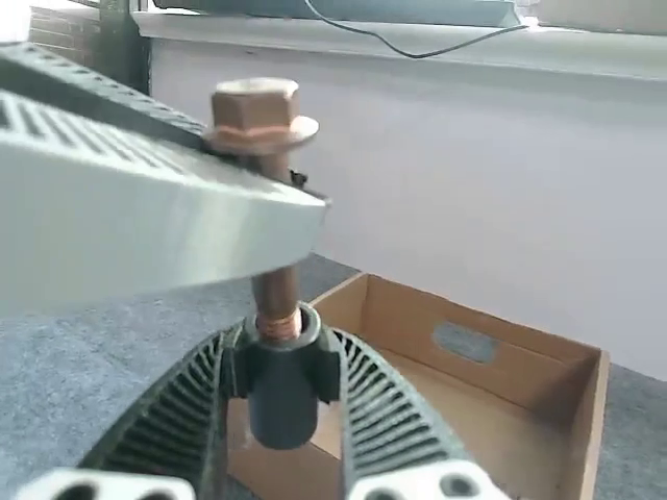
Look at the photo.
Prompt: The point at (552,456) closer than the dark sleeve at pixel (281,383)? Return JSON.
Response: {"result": false}

